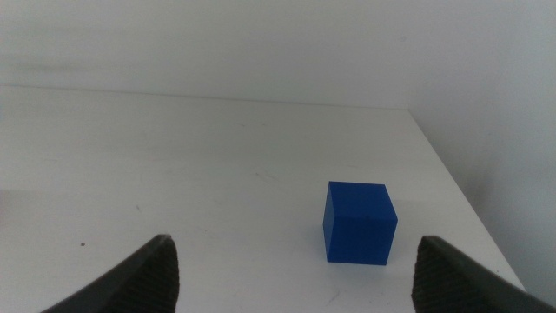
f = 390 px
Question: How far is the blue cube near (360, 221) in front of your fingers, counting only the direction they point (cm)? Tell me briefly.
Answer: Roughly 17.7 cm.

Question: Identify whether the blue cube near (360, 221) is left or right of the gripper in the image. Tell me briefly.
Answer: Should be right.

